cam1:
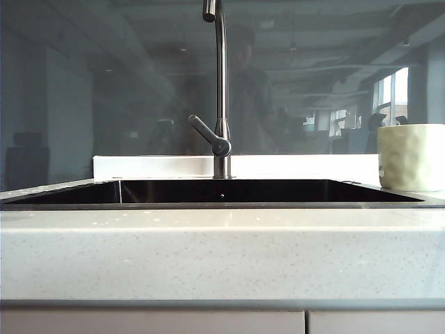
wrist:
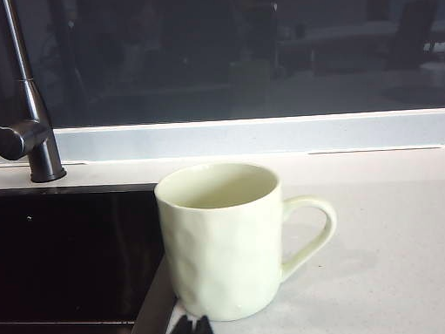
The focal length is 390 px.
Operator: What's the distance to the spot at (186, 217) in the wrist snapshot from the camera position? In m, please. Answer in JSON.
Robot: {"answer_m": 0.265}
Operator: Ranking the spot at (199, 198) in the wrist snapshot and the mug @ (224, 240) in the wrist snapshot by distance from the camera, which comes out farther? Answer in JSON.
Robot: {"answer": "spot at (199, 198) in the wrist snapshot"}
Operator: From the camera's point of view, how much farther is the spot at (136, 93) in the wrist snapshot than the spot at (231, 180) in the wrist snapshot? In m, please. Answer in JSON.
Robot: {"answer_m": 0.294}
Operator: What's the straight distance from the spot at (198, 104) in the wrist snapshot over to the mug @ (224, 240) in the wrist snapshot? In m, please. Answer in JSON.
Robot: {"answer_m": 0.388}
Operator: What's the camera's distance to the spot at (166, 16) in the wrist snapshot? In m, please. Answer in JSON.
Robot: {"answer_m": 0.581}
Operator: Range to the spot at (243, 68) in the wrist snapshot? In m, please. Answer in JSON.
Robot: {"answer_m": 0.597}
